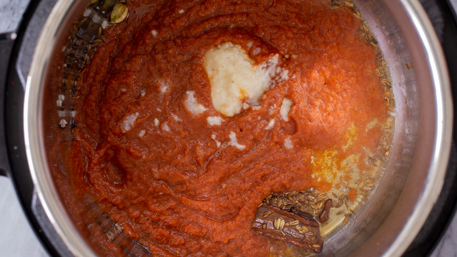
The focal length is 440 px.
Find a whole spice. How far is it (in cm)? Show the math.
Pixel: (287, 227)
Edge pixels: (256, 214), (322, 241)
Span in the image = sqrt((322 - 256)^2 + (241 - 214)^2) = 71 px
Real span ≈ 4.5 cm
Distance from the camera = focal length * real span / span in the image = 440 * 4.5 / 71 = 27.9 cm
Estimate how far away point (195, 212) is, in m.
0.27
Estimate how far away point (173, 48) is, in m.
0.27
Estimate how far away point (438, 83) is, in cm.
22.3
